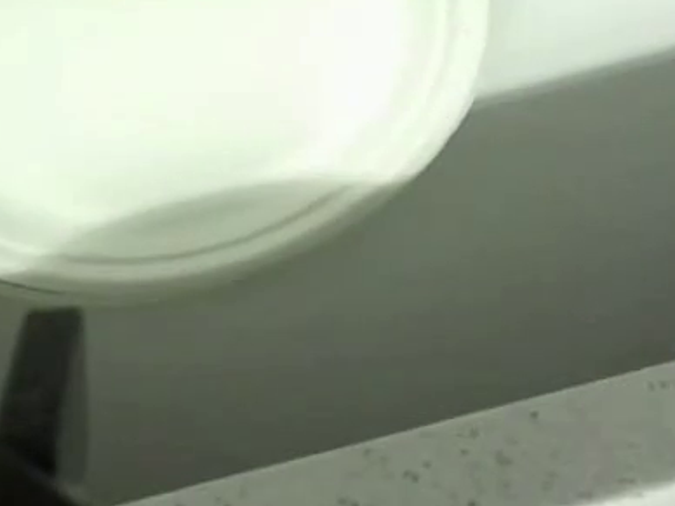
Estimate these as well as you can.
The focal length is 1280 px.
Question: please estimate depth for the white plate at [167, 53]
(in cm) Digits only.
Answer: 34.5

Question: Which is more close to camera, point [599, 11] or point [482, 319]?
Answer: point [599, 11]

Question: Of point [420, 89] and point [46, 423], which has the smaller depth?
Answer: point [46, 423]

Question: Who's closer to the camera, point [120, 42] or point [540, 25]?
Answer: point [120, 42]

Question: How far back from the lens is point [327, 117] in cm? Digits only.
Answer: 36.8

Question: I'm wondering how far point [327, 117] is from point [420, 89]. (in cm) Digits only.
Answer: 2.7

